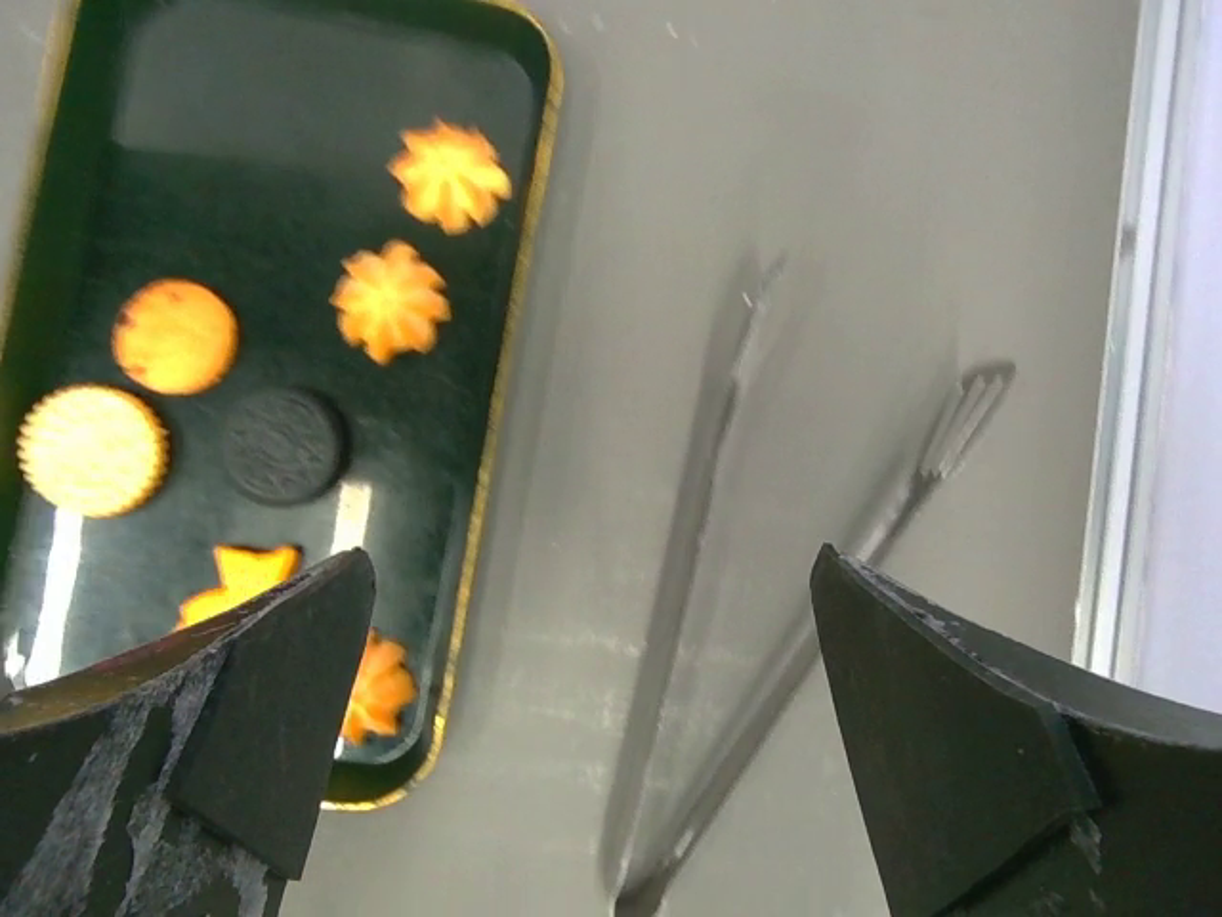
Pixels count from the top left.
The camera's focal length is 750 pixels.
**Question:** What distance separates the orange flower-shaped cookie @ (451, 176) from the camera? Round it.
**Answer:** 30 cm

**Question:** Camera-to-black round cookie @ (281, 447) range? Round it.
**Answer:** 29 cm

**Question:** 8.6 cm of clearance, enough for the orange flower-shaped cookie @ (451, 176)? True or false?
**Answer:** true

**Question:** In the real world, how wide is the black round cookie @ (281, 447)? Round it.
**Answer:** 5 cm

**Question:** camera to the black tray @ (222, 132) distance pls
Round it.
**Answer:** 29 cm

